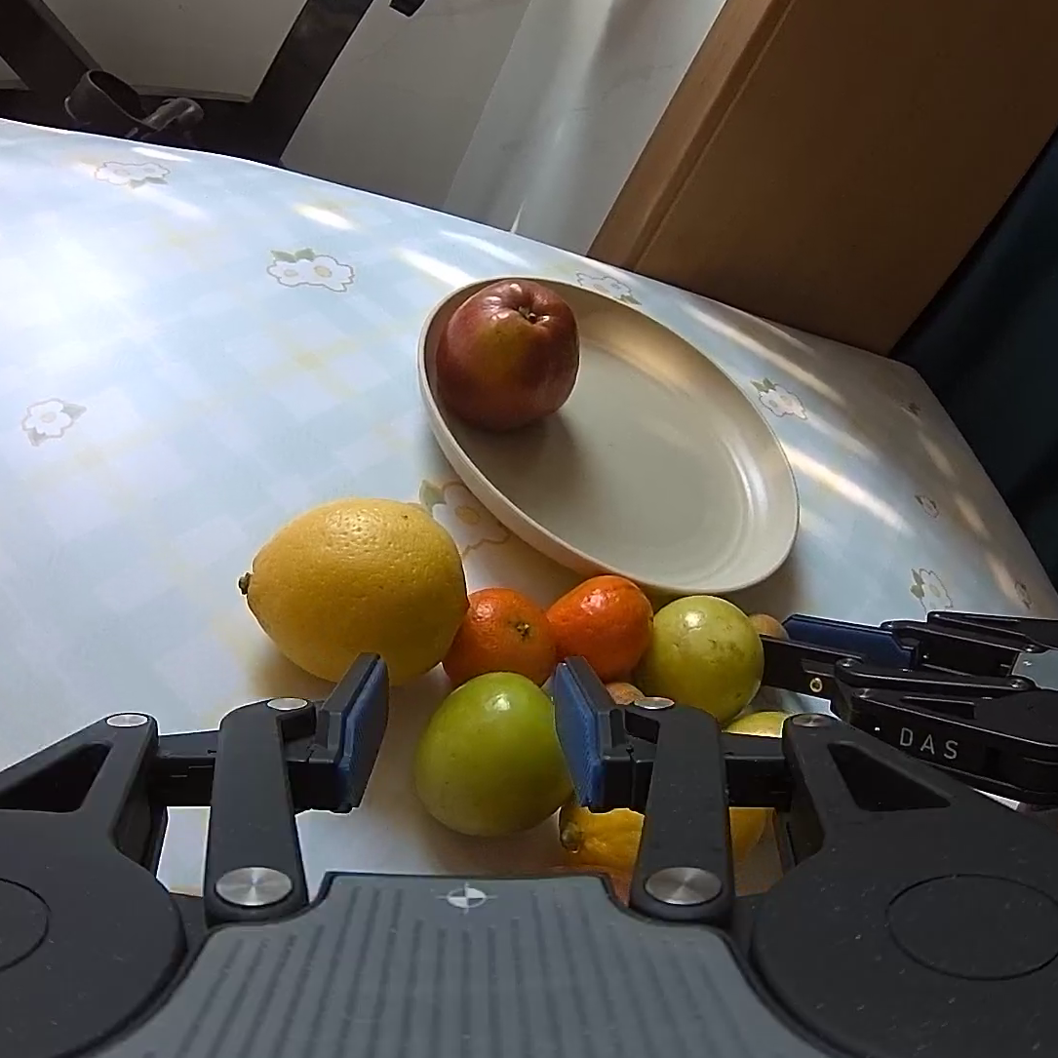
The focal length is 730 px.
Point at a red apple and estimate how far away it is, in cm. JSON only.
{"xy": [506, 369], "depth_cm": 28.4}
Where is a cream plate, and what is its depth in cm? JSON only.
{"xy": [657, 479], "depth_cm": 33.9}
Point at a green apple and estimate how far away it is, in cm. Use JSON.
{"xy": [489, 769], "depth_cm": 18.1}
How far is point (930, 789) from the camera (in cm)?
7.0
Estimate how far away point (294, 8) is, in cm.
82.5
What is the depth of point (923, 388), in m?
0.607
